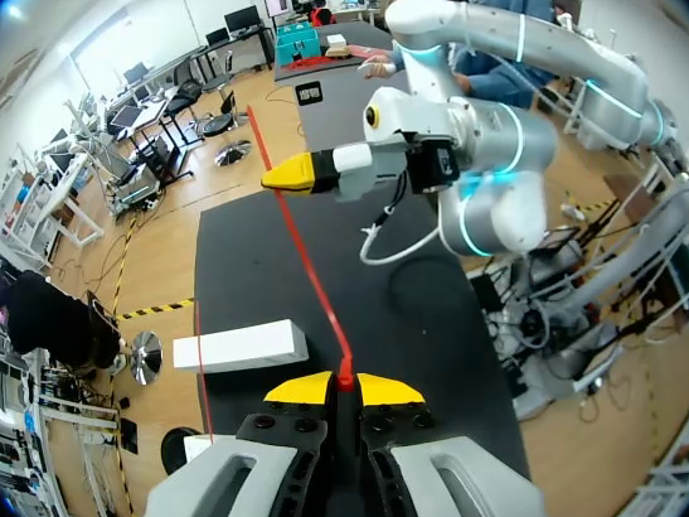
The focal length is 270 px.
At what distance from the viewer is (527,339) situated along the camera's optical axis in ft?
3.403

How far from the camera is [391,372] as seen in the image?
505 mm

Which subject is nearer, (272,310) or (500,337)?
(272,310)

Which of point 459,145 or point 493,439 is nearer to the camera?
point 459,145

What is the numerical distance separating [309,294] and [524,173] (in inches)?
19.77

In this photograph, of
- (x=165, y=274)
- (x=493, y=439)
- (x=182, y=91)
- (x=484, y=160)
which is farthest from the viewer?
(x=182, y=91)

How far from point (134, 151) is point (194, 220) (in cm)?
154.7

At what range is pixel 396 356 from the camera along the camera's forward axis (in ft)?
1.711

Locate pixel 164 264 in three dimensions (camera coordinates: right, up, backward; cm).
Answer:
(-138.0, -4.1, -171.0)

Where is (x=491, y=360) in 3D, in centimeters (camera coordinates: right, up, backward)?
(31.9, -22.0, -48.5)

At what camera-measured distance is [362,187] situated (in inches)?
9.32

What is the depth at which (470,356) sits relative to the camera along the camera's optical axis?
497mm

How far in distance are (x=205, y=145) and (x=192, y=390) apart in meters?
2.415

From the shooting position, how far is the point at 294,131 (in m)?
2.256

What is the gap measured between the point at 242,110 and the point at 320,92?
1.820m

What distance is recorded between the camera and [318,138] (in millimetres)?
1741

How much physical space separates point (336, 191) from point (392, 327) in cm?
39.3

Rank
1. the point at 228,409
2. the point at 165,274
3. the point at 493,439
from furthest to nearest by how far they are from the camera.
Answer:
1. the point at 165,274
2. the point at 228,409
3. the point at 493,439

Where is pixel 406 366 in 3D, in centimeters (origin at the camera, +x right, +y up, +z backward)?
(12.6, -22.2, -50.8)

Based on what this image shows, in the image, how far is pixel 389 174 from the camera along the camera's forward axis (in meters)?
0.236

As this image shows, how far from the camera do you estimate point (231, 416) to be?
483 mm

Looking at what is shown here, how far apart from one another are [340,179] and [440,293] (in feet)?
1.445

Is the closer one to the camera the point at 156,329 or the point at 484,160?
the point at 484,160
